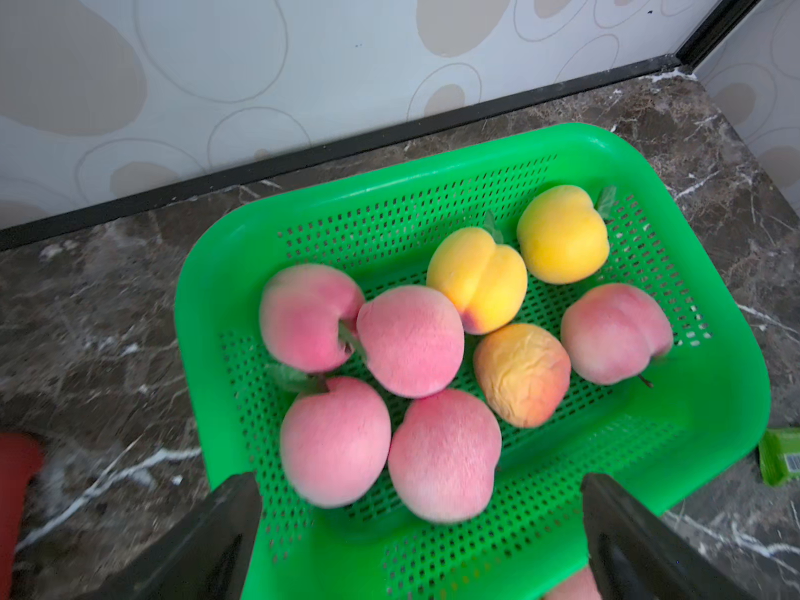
> Would turning the camera to the left make the green snack packet located at (796, 453) drift toward the edge of the frame?
Yes
> For the pink peach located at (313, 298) to have a larger x coordinate than the green snack packet located at (796, 453), which way must the x-axis increase across the image: right or left?
Left
> Seen from the wrist camera, if the gripper carried a box over to the pink peach, which way would the gripper move, left or right?
Left
